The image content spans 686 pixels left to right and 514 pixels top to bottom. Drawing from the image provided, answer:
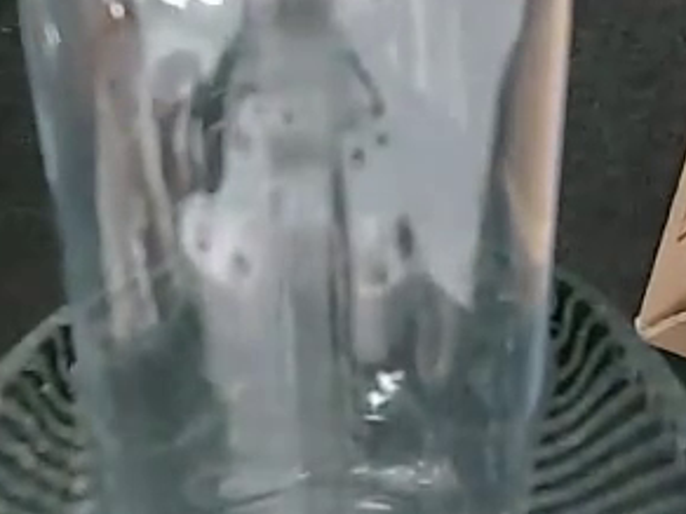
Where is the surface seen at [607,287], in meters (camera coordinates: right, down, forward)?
(0.049, 0.006, 0.196)

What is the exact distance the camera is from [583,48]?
0.680 feet

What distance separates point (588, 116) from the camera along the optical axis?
204 mm

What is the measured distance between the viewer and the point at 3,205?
204 millimetres

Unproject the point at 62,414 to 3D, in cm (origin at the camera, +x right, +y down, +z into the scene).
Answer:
(-3.4, 1.9, 13.4)

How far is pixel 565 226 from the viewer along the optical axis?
0.659 ft

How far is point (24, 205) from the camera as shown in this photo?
0.668 ft

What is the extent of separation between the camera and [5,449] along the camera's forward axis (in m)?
0.126

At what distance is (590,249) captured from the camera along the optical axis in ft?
0.652

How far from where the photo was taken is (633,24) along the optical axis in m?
0.208

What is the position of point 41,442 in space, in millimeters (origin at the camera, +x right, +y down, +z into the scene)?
(-35, 21, 129)

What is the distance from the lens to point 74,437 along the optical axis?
0.132 m
